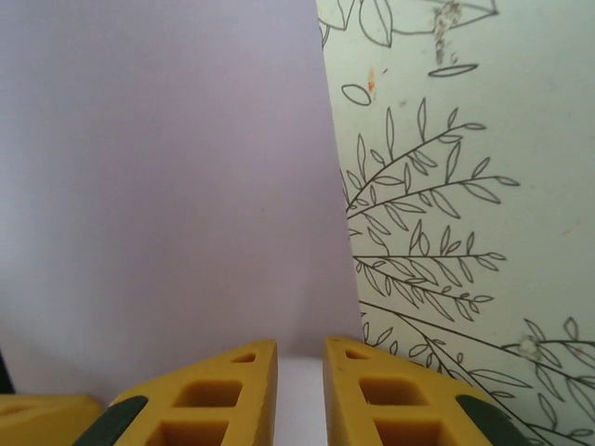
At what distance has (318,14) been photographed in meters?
0.076

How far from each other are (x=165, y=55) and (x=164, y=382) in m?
0.078

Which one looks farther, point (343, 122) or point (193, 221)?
point (193, 221)

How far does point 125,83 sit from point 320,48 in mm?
56

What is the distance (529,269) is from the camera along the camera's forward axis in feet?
0.194

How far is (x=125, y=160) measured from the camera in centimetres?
10.4

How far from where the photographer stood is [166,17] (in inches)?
3.57

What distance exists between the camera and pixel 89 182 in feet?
0.361

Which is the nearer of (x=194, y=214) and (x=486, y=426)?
(x=486, y=426)

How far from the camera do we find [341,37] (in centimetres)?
7.3

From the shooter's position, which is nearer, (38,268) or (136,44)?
(136,44)

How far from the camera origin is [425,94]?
0.064 meters

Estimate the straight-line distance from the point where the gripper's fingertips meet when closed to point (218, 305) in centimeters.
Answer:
2.7

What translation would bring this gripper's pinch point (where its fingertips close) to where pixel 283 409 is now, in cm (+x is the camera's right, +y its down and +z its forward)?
(-0.5, 1.8, 0.9)

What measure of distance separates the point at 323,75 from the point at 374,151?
0.066ft

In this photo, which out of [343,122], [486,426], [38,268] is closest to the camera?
[486,426]

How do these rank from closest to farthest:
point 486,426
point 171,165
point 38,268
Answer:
1. point 486,426
2. point 171,165
3. point 38,268

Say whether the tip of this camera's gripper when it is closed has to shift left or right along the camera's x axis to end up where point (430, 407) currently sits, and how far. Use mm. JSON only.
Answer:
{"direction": "right", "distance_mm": 22}

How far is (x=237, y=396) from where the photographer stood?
72 mm

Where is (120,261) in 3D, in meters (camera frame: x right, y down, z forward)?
(-0.056, 0.012, 0.114)

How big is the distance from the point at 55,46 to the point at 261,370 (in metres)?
0.106

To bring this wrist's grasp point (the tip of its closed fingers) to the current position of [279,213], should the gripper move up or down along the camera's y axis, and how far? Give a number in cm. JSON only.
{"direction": "up", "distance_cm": 3.6}

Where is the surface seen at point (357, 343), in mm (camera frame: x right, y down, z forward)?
(14, 28, 86)

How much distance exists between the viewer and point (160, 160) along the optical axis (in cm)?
10.0

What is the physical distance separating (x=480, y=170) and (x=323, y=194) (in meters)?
0.034

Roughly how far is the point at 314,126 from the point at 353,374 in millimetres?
53

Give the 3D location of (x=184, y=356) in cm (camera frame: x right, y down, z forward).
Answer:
(-3.6, 4.2, 11.4)
